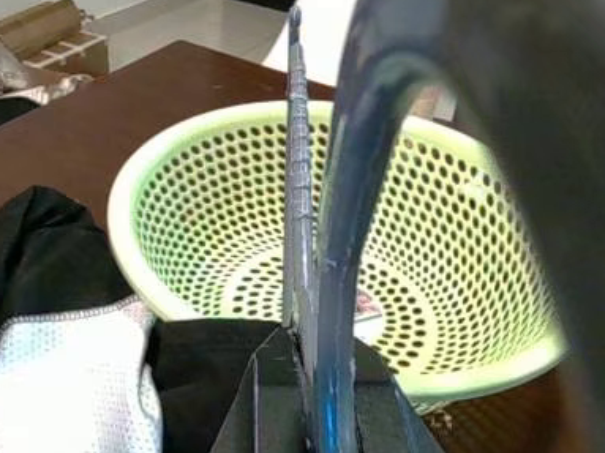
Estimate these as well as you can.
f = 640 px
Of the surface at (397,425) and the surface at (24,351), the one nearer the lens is the surface at (397,425).
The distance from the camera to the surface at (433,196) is 0.51 m.
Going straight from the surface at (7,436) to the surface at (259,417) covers 0.28 m.
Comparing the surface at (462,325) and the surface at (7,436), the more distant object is the surface at (462,325).
